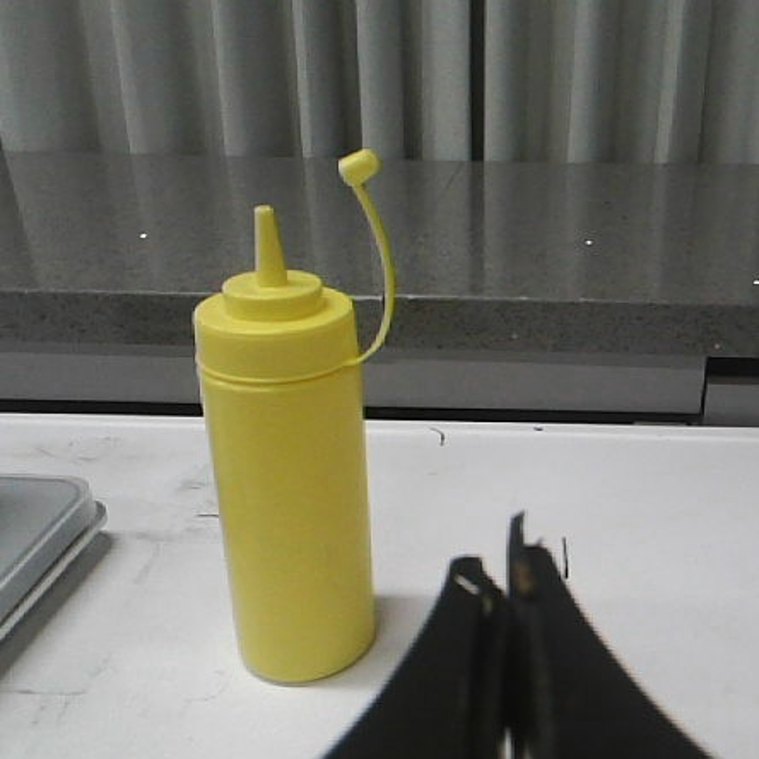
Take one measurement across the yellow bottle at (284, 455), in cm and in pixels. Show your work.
Actual size ~ 17.6 cm
Edges: (272, 678), (295, 270)
Size in pixels = sqrt((295 - 272)**2 + (678 - 270)**2) = 409 px
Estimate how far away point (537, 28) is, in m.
1.09
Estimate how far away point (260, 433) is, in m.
0.32
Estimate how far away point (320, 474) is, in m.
0.33
